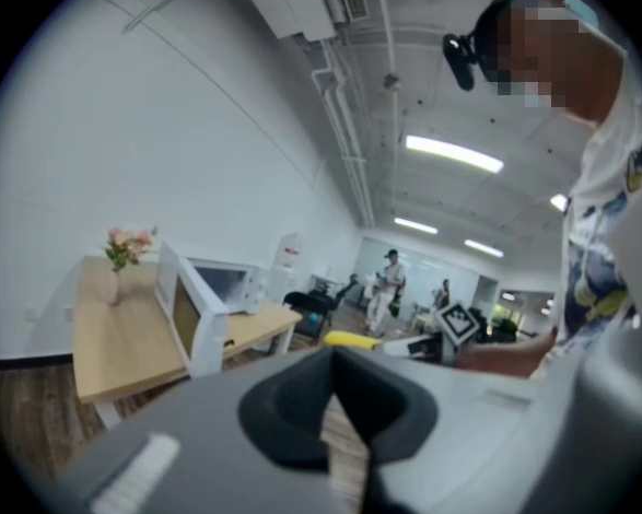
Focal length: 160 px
Find the depth of the surface at x=342, y=170. (in feet) Format: JSON
Answer:
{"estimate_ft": 11.1}
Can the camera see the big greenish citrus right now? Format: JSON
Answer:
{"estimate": false}
